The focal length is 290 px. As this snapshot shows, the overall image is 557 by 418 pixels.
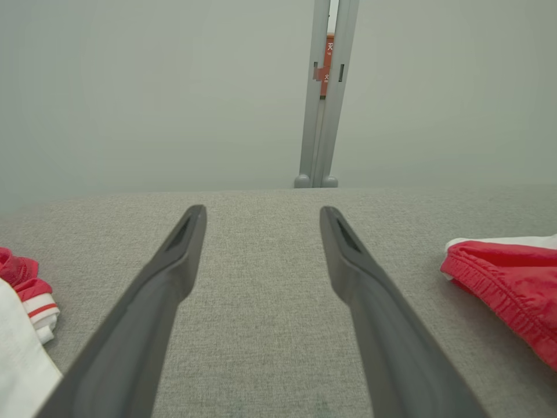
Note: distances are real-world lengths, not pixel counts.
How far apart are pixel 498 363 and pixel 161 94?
64.5 cm

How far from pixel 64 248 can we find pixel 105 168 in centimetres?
44.1

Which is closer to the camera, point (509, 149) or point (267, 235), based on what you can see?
point (267, 235)

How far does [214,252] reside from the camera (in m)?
0.272

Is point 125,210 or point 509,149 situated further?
point 509,149

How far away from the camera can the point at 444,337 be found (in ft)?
0.698

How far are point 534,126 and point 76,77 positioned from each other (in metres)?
1.059

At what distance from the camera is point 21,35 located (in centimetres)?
47.3

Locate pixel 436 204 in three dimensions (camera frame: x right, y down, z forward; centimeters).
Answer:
(20.5, -0.7, 38.6)

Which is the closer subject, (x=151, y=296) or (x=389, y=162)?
(x=151, y=296)

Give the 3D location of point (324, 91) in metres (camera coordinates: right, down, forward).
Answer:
(0.100, -0.258, 0.623)

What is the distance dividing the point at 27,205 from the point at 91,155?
0.303 m

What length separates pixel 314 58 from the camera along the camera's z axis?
584mm

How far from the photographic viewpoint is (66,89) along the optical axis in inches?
21.15

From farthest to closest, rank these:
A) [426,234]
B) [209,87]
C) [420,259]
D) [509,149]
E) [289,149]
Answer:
[509,149] → [289,149] → [209,87] → [426,234] → [420,259]

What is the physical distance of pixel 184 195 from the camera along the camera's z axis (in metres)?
0.377

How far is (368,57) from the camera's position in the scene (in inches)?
23.12

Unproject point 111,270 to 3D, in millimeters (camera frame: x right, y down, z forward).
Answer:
(-152, 56, 246)

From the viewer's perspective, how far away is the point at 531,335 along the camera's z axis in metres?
0.176

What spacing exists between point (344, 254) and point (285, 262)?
0.184m

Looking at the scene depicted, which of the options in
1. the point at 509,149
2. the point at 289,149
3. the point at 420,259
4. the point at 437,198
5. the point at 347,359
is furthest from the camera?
the point at 509,149

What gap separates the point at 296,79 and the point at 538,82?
1.821ft

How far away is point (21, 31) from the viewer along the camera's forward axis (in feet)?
1.540
